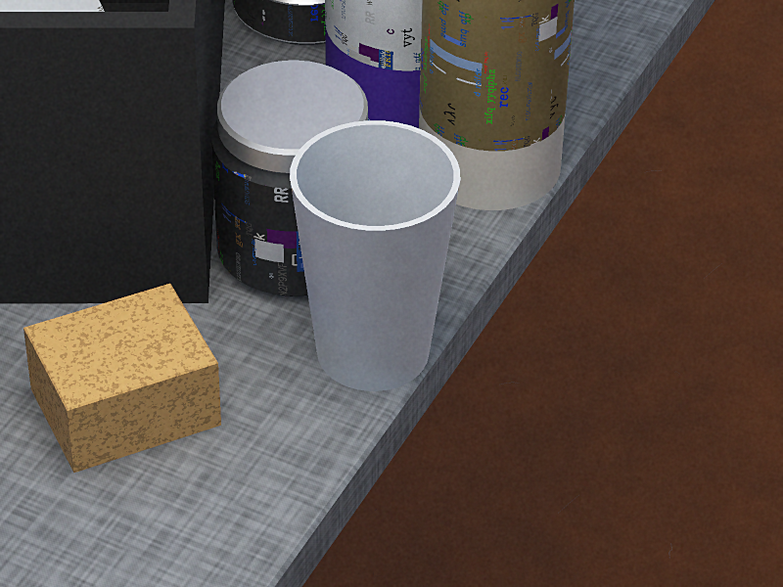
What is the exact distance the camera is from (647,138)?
8.999 ft

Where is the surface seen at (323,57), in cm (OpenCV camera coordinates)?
(-3.8, -13.2, 136.2)

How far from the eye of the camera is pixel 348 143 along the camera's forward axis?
1.142 metres

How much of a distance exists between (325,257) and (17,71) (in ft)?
0.540

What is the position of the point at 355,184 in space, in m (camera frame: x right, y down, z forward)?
(-0.017, -0.052, 1.158)

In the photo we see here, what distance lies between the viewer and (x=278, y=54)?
1.363 metres

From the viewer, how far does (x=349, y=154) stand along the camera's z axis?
45.12 inches

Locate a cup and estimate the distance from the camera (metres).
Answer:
(374,265), 1.102 metres

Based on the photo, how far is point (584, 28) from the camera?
1.384 metres

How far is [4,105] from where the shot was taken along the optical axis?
112.6cm

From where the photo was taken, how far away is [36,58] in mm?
1108

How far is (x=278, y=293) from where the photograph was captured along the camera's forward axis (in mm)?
1209

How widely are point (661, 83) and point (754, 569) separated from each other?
736 mm

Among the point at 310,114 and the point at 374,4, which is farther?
the point at 374,4

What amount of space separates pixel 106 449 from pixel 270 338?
0.368ft

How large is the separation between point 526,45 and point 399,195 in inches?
4.11

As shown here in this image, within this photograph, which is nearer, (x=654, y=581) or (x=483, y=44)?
(x=483, y=44)

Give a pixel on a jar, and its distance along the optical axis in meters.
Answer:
(263, 160), 1.157 meters

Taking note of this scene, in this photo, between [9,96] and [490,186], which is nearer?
[9,96]
